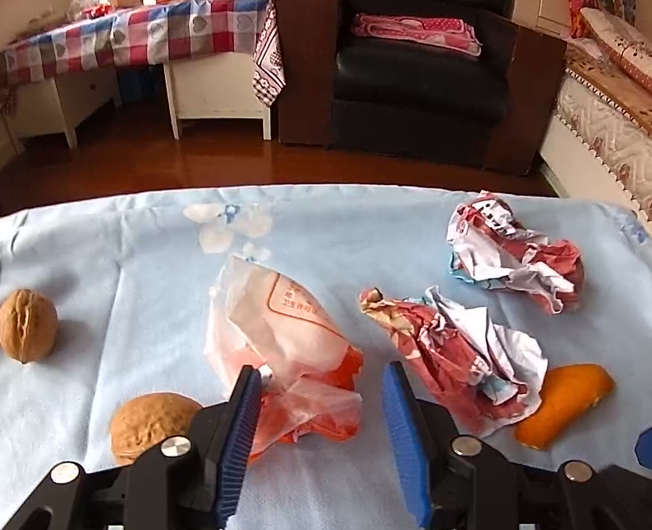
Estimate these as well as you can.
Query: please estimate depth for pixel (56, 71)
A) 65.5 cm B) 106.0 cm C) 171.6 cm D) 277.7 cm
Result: B)
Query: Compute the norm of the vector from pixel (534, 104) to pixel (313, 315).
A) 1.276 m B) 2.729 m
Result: A)
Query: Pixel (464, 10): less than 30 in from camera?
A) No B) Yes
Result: A)
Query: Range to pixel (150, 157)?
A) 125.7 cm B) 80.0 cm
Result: A)
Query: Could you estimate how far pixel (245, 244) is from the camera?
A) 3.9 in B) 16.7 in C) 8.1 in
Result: C)
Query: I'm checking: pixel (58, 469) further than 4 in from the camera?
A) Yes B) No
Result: B)
